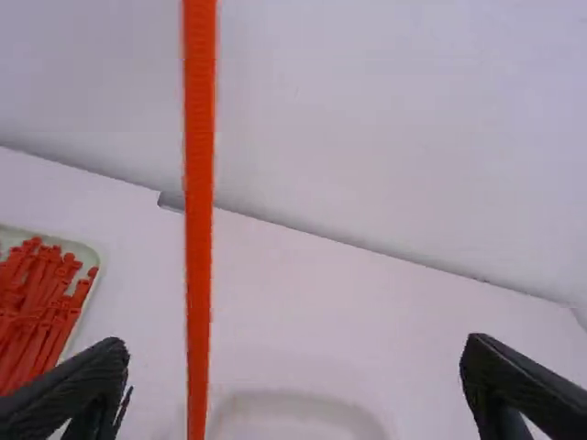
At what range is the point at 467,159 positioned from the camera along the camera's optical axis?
1.679 ft

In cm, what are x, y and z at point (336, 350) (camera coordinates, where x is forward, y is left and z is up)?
(43.4, -5.0, -15.3)

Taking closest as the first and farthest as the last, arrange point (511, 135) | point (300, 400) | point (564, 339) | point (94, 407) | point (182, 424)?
point (94, 407)
point (182, 424)
point (300, 400)
point (511, 135)
point (564, 339)

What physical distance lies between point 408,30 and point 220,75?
21.8 cm

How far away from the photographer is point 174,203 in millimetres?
501

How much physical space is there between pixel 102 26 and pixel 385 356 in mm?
502

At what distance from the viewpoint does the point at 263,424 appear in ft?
1.11

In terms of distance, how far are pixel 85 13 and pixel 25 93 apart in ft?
0.43

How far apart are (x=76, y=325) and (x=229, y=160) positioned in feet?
0.89

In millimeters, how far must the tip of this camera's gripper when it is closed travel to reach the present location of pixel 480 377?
45

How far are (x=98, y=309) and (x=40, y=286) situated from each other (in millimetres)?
56

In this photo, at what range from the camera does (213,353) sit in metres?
0.37

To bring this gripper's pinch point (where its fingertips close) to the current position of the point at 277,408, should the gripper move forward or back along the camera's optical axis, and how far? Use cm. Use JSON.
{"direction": "forward", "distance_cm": 25.1}

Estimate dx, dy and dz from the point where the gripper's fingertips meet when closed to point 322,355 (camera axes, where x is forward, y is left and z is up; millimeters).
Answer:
(327, -32, -119)

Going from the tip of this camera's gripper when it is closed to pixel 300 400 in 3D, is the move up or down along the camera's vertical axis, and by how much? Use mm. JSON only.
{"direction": "down", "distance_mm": 136}

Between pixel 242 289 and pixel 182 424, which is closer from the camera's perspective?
pixel 182 424

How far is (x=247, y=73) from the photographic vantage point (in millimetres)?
418

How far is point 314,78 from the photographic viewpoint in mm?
426

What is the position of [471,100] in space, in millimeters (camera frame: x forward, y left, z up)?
(454, -225, 157)

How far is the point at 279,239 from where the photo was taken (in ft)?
1.74

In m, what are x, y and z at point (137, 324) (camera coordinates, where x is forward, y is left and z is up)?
(0.358, 0.158, -0.101)

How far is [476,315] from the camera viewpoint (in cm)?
59.6

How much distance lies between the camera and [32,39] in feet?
1.25

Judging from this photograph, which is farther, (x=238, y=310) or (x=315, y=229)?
(x=315, y=229)

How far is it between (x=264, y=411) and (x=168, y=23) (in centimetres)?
40.7

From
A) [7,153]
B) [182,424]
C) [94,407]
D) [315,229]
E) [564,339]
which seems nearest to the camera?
[94,407]

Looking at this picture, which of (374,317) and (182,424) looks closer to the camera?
(182,424)
